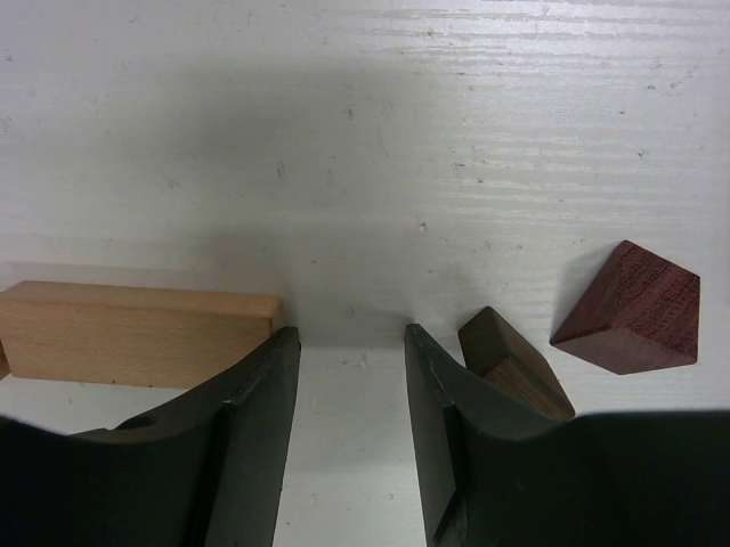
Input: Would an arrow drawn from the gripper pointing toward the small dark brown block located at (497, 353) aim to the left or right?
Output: right
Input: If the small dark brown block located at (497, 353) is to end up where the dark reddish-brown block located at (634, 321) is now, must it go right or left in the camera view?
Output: right
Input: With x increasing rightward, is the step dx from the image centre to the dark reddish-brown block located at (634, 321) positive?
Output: yes
